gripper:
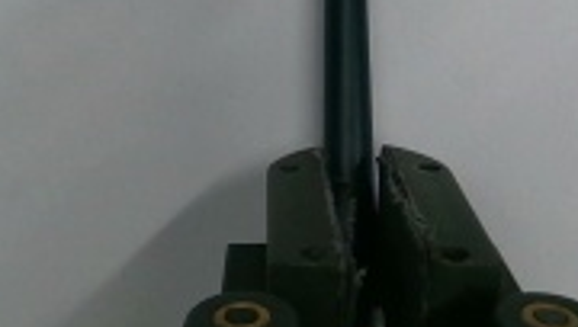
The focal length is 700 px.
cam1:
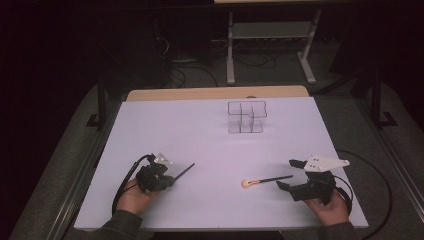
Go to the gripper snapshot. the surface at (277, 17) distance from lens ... 4.7 inches
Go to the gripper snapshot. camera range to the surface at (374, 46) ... 4.6 inches
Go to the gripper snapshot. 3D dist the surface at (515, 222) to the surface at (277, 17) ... 2.1 inches
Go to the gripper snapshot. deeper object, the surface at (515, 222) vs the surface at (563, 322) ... the surface at (515, 222)
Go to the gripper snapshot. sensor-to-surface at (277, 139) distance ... 4.5 inches
